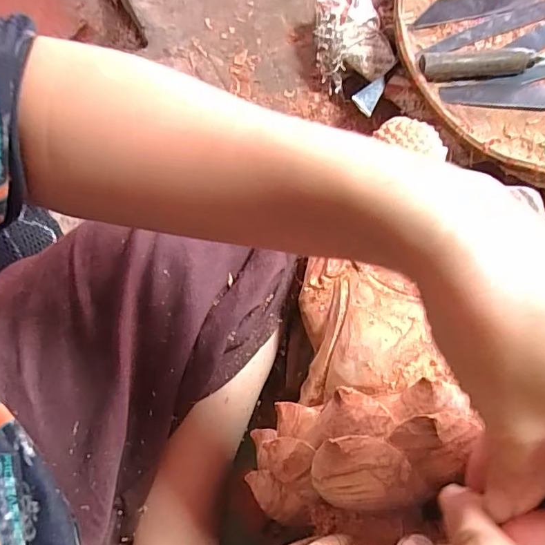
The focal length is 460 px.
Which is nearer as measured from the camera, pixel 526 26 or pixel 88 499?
pixel 88 499

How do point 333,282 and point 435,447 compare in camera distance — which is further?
point 333,282

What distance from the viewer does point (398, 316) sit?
0.264 m

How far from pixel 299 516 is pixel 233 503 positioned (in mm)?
138

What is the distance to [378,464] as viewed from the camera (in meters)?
0.201

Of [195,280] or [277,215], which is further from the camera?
[195,280]

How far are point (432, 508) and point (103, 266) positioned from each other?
251 mm

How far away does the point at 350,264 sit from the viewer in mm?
304

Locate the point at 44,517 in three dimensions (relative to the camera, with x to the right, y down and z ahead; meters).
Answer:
(-0.139, 0.150, 0.277)

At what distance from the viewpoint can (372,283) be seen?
0.948ft

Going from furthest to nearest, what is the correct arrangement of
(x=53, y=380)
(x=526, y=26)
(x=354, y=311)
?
(x=526, y=26) > (x=53, y=380) > (x=354, y=311)

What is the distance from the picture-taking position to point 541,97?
0.417 m

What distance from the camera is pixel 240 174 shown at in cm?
16.2

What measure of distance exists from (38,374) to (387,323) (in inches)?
9.14

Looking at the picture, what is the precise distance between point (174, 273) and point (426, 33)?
0.332 meters

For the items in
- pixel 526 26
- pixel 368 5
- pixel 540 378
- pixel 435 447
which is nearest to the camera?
pixel 540 378

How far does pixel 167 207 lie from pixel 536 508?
0.566 ft

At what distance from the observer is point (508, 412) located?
125 mm

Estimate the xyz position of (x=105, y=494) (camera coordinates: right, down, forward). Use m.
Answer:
(-0.111, 0.147, 0.300)

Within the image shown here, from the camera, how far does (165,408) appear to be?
30.8 cm

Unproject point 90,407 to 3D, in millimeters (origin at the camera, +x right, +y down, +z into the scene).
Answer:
(-121, 91, 307)

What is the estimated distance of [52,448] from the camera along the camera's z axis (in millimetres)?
306

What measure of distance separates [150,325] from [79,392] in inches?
2.54
